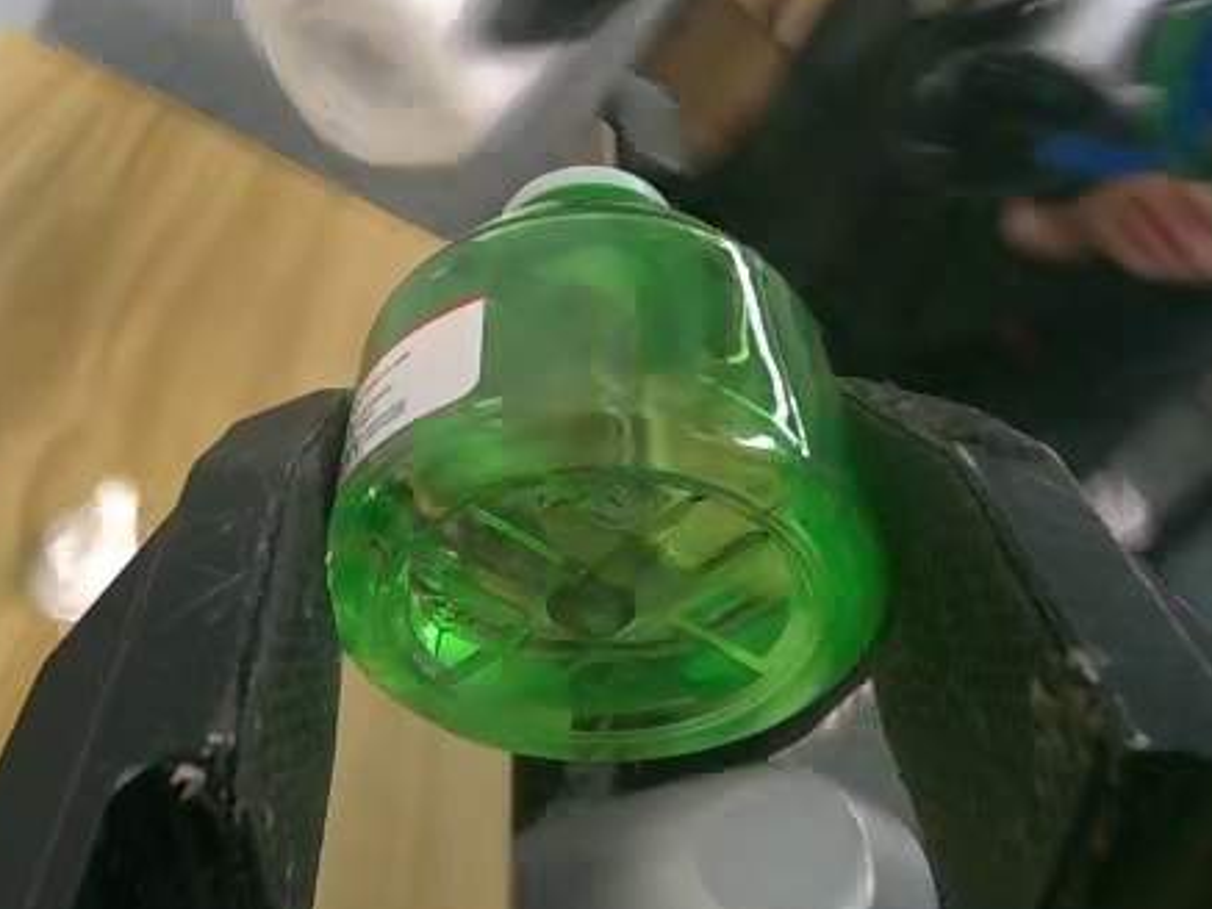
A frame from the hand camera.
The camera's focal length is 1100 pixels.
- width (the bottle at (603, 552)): 0.040 m
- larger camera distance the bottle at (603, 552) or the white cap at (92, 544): the white cap
